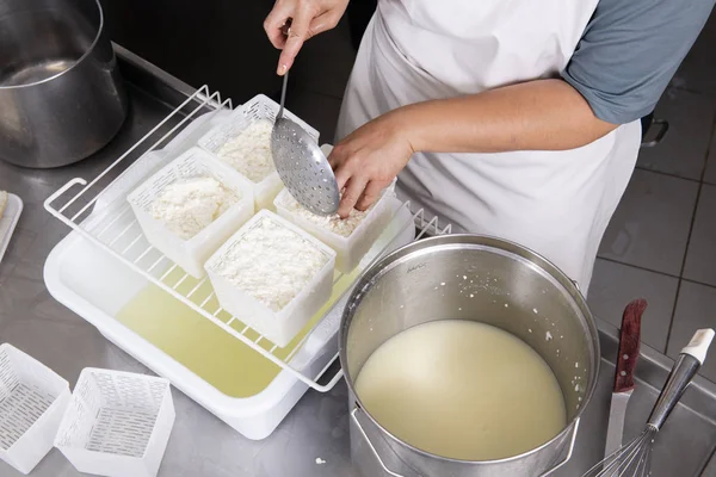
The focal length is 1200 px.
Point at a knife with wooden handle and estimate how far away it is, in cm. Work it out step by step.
Location: (624, 373)
Edges: (609, 454), (636, 299)
Apparent size = sqrt((636 - 609)^2 + (454 - 299)^2) = 157 px
True size ≈ 21.9 cm
Depth = focal length * true size / apparent size = 1200 * 21.9 / 157 = 167.4 cm
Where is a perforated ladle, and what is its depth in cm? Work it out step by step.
Location: (303, 165)
Edges: (284, 75), (327, 215)
Apparent size = sqrt((327 - 284)^2 + (215 - 75)^2) = 146 px
True size ≈ 19.9 cm
Depth = focal length * true size / apparent size = 1200 * 19.9 / 146 = 163.6 cm
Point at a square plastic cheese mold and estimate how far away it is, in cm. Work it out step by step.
Location: (258, 310)
Edges: (207, 262), (321, 307)
Apparent size = sqrt((321 - 207)^2 + (307 - 262)^2) = 123 px
True size ≈ 16.6 cm
Depth = focal length * true size / apparent size = 1200 * 16.6 / 123 = 162.0 cm
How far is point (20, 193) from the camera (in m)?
1.998
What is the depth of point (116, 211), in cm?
174.6
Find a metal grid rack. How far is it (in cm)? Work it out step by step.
Location: (152, 265)
Edges: (73, 179), (334, 304)
Apparent size = sqrt((334 - 73)^2 + (304 - 179)^2) = 289 px
True size ≈ 42.5 cm
Depth = focal length * true size / apparent size = 1200 * 42.5 / 289 = 176.5 cm
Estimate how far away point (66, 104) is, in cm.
189.4
